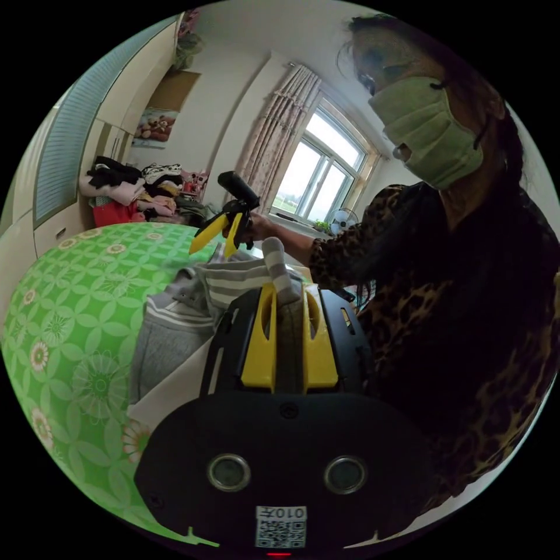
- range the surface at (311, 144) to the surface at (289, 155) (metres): 0.7
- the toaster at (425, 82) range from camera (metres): No toaster in this image
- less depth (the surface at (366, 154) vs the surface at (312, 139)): surface at (312, 139)
